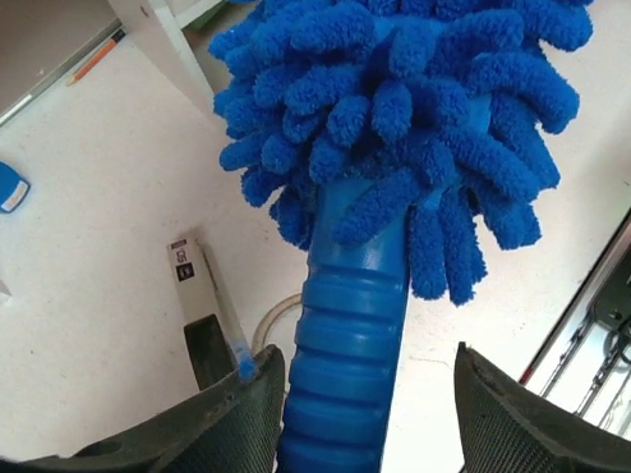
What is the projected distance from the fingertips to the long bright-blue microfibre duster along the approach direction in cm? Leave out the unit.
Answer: 1.1
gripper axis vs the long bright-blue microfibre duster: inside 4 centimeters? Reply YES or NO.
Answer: NO
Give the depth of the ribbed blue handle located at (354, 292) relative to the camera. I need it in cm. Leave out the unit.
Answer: 11.7
